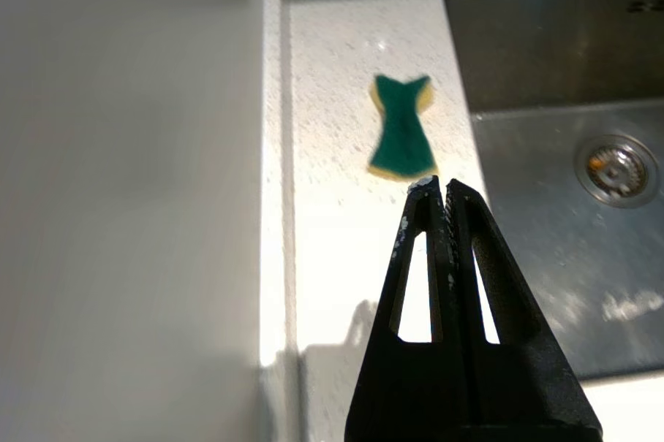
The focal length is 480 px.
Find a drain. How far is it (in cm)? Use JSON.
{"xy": [615, 164], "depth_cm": 65.0}
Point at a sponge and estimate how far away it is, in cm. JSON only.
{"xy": [404, 160], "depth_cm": 38.1}
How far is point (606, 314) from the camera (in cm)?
55.8
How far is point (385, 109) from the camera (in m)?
0.400
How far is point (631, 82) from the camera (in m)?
0.657
